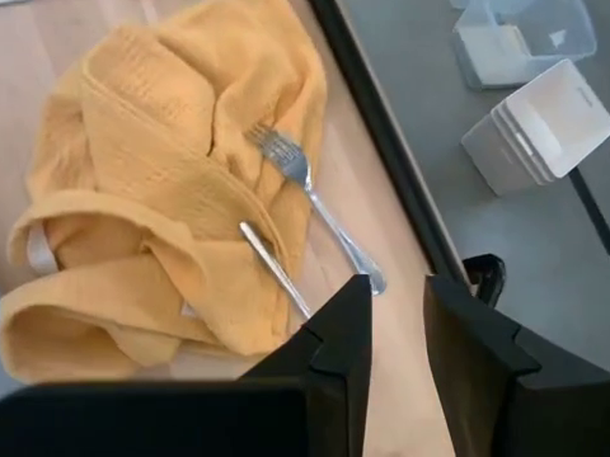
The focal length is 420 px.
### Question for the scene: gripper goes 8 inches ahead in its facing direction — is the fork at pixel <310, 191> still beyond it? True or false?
True.

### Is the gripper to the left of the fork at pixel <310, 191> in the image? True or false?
False.

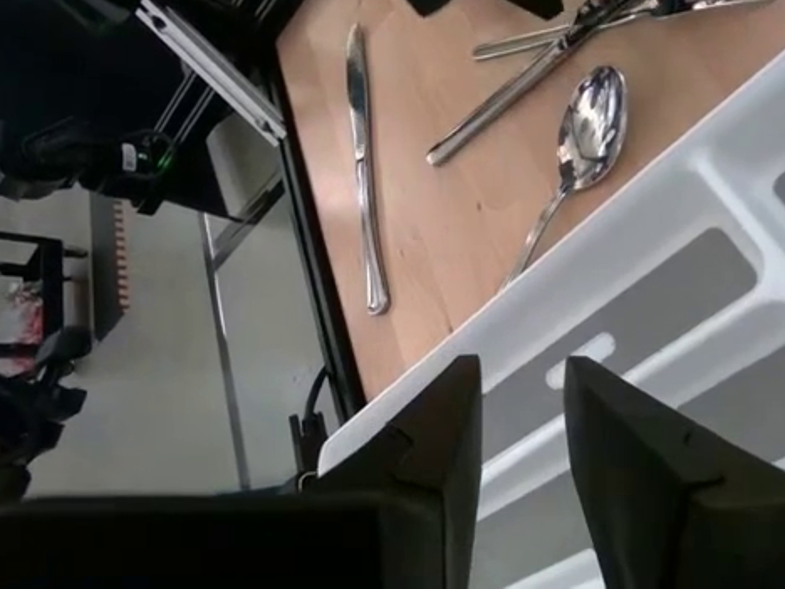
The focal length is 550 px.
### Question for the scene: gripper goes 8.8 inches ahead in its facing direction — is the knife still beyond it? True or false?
True.

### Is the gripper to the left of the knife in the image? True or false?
False.

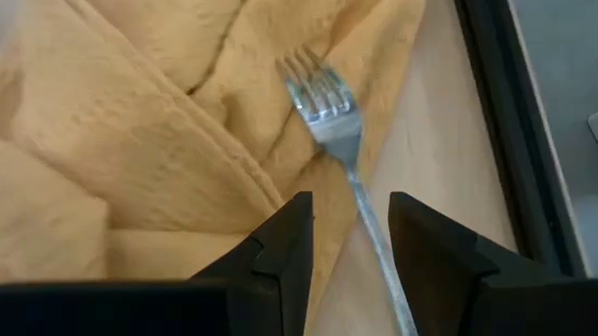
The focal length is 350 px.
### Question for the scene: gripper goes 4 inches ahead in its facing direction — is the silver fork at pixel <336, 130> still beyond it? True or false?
False.

